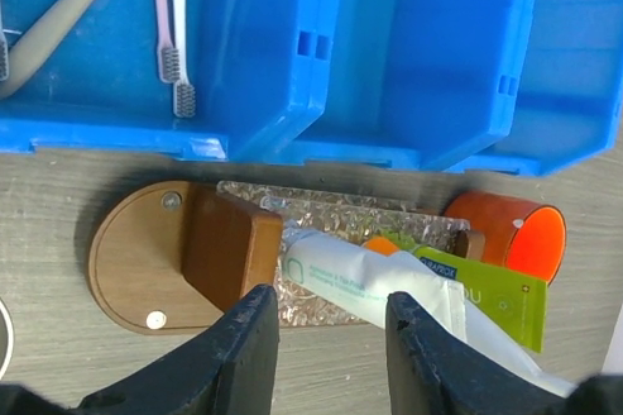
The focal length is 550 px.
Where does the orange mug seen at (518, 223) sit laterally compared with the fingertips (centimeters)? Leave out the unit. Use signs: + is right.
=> 15.1
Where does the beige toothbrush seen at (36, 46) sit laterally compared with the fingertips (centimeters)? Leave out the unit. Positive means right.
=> -15.3
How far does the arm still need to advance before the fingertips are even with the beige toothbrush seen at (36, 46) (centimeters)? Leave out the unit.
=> 16.9
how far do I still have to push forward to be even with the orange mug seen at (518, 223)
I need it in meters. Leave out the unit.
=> 0.212
